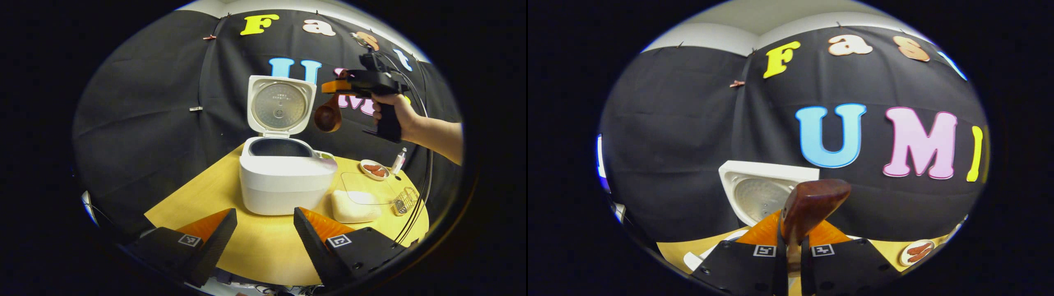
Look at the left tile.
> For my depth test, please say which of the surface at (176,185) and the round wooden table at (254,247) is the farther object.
the surface at (176,185)
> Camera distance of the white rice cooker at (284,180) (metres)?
0.245 metres
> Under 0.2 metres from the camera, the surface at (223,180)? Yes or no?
no
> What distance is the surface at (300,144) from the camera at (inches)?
18.3 inches
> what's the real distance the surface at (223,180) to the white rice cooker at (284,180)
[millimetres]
294 millimetres
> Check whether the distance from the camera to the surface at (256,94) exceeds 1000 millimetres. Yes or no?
no
